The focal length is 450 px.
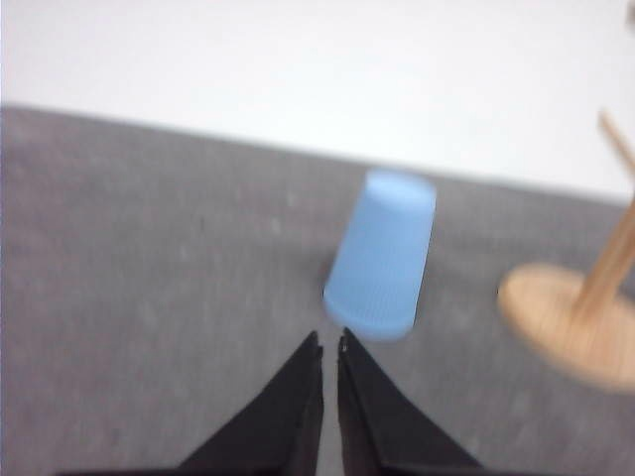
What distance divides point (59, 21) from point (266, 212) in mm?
415

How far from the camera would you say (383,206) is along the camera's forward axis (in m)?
0.34

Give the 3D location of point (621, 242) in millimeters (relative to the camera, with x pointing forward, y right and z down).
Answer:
(393, 252, 4)

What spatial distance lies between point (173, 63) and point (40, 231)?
359mm

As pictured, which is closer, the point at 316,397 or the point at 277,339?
the point at 316,397

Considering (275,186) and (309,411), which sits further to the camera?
(275,186)

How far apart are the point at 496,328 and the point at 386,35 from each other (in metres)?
0.47

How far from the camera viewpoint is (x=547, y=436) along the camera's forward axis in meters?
0.31

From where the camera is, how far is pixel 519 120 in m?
0.75

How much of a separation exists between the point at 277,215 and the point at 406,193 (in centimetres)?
21.3

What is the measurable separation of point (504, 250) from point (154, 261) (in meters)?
0.40

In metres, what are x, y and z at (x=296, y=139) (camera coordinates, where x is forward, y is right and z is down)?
(0.733, -0.056, -0.160)

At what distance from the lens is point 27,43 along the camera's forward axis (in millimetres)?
632

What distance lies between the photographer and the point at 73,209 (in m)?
0.45

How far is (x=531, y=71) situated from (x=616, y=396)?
532 mm

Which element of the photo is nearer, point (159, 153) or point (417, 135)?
point (159, 153)

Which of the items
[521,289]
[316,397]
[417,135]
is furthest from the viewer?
[417,135]

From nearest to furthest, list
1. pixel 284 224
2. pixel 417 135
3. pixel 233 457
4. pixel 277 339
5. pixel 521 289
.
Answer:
1. pixel 233 457
2. pixel 277 339
3. pixel 521 289
4. pixel 284 224
5. pixel 417 135

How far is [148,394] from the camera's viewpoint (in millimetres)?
280

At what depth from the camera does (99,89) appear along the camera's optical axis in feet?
2.20

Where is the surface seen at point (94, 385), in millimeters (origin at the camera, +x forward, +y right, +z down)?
(278, -144, 91)

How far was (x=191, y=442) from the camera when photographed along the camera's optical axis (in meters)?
0.26

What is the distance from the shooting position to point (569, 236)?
62.8 cm
